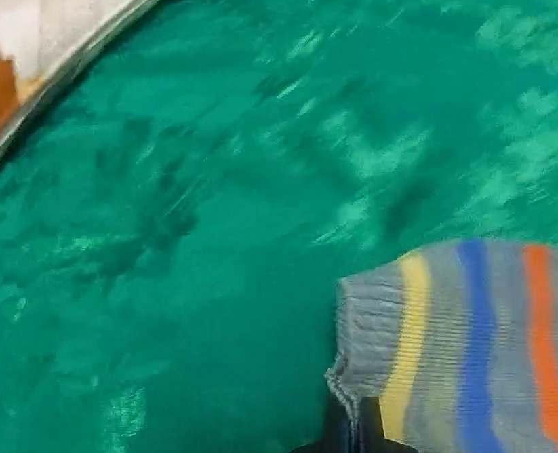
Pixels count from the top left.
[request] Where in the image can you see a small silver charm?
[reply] not in view
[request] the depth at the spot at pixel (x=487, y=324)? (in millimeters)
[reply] 112
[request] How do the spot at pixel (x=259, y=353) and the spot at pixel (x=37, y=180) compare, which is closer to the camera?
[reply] spot at pixel (x=259, y=353)
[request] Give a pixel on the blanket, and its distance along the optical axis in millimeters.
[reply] (x=218, y=192), 159 millimetres
